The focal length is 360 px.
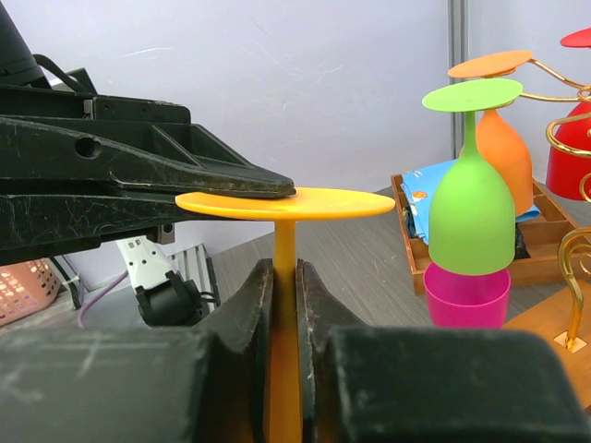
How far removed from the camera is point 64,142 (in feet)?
0.44

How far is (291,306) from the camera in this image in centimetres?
12.2

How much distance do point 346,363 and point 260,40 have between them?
2.623 feet

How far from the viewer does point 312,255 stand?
2.449ft

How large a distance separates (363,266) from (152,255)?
0.37 meters

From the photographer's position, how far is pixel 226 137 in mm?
797

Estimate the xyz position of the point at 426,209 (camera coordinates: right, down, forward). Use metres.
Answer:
(0.248, -0.030, 0.661)

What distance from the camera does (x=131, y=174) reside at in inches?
5.52

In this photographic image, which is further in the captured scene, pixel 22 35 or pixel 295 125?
pixel 295 125

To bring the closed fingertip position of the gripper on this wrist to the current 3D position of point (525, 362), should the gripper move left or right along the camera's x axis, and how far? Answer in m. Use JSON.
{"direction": "right", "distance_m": 0.023}

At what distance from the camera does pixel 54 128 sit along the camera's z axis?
13.3cm

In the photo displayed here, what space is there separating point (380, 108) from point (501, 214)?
60.6 cm

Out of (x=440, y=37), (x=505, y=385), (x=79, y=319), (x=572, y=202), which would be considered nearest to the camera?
(x=505, y=385)

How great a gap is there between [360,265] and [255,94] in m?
0.42

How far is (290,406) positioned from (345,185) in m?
0.83

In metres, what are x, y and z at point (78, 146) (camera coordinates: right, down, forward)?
(-0.081, -0.030, 0.137)

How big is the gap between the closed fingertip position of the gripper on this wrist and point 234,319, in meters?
0.07

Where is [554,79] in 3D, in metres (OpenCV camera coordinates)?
(0.492, -0.272, 0.669)

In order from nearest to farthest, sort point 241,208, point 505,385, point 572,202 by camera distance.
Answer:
point 505,385 < point 241,208 < point 572,202

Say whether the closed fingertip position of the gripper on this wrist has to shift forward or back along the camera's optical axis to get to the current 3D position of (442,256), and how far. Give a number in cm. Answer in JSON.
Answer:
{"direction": "forward", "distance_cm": 21.2}

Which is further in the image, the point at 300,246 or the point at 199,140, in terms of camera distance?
the point at 300,246

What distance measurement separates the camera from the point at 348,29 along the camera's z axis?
2.517 ft

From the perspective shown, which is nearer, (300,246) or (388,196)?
(300,246)

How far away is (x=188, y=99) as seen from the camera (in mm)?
742

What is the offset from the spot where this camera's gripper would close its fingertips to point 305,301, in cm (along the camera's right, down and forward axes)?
(0.6, 0.3, -5.2)

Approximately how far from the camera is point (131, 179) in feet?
0.46

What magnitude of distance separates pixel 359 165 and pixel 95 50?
616 millimetres
